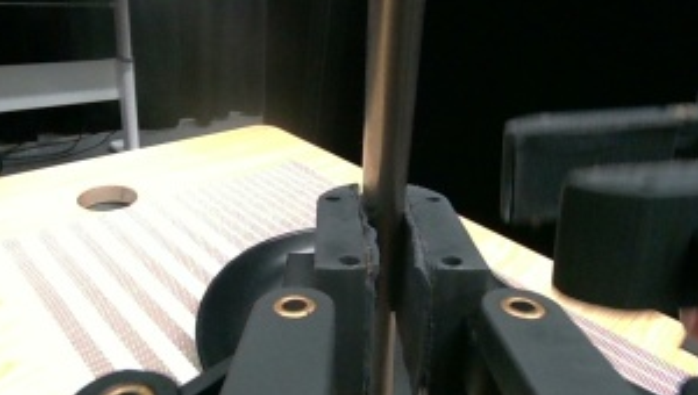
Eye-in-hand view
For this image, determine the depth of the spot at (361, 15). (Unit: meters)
1.51 m
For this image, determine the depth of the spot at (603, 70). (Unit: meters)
1.08 m
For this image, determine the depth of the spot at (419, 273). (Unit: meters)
0.07 m
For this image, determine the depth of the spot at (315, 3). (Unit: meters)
1.43 m
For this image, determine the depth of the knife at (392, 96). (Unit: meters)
0.07 m
